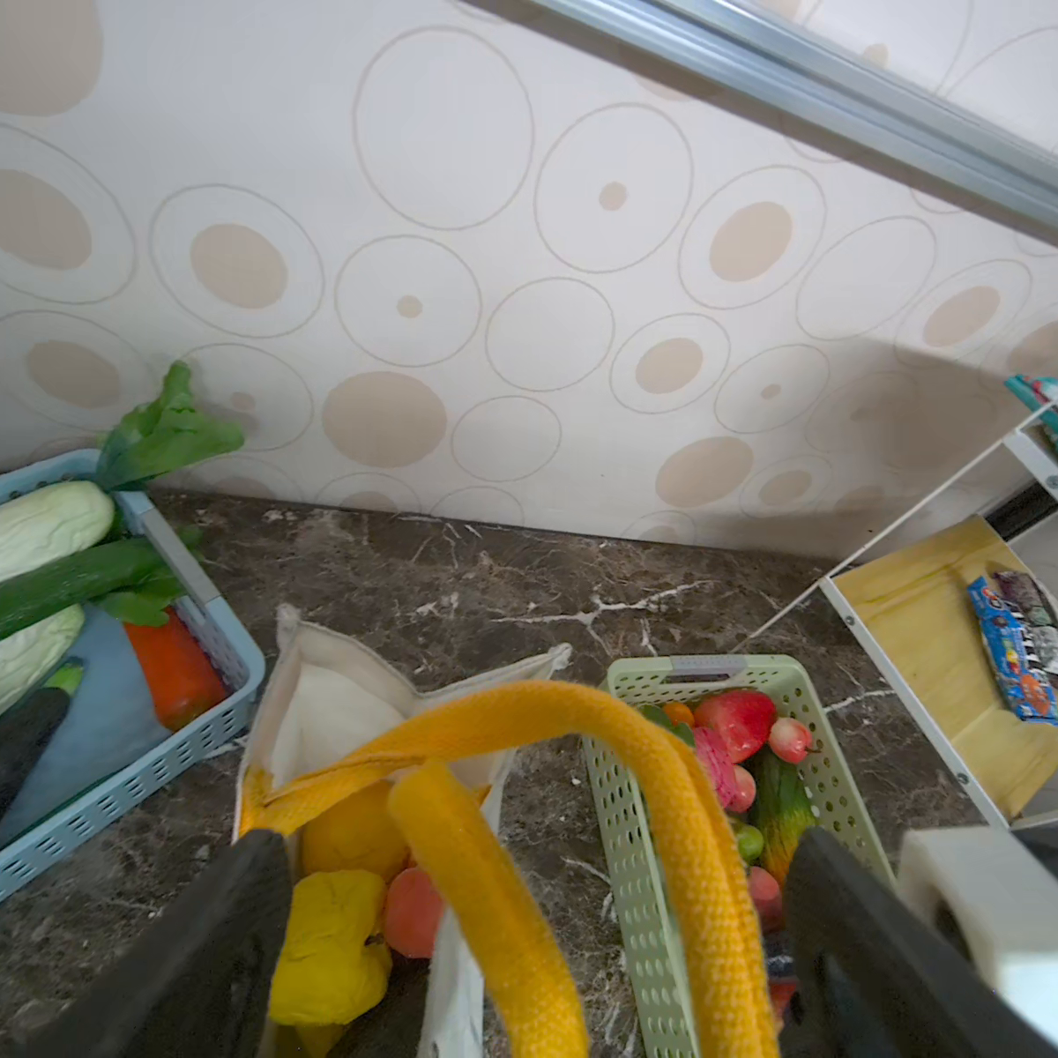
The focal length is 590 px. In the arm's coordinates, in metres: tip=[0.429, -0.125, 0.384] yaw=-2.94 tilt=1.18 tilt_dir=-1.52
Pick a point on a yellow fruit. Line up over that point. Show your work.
Yellow fruit: pixel (338, 944)
Going straight down, the gripper lands at: (342, 996)
Offset right in the image ~ -0.006 m
Offset up in the image ~ 0.020 m
Image right, in the arm's axes = (cos(yaw), sin(yaw)) = (cos(-2.94), sin(-2.94)) = (-0.980, -0.200)
Image up, in the arm's axes = (-sin(yaw), cos(yaw)) = (0.200, -0.980)
Move = offset right * image right + offset up * image up = -0.006 * (-0.980, -0.200) + 0.020 * (0.200, -0.980) = (0.010, -0.018) m
Target = tip + move = (0.429, -0.125) + (0.010, -0.018) = (0.439, -0.143) m
Length of the move = sqrt(0.010**2 + (-0.018)**2) = 0.021 m
Lined up to begin with (within 0.02 m)? 0.021 >= 0.02, so no
